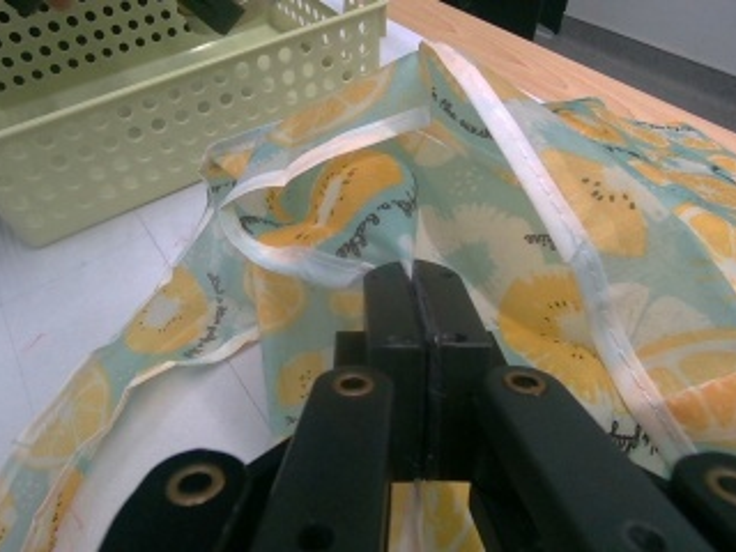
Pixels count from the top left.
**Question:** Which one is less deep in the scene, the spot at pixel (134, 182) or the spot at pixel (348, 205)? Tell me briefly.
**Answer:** The spot at pixel (348, 205) is closest.

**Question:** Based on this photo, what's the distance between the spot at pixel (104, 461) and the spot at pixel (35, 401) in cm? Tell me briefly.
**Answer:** ~5.6 centimetres

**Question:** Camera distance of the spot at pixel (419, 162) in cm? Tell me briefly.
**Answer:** I'd estimate 15.8 centimetres.

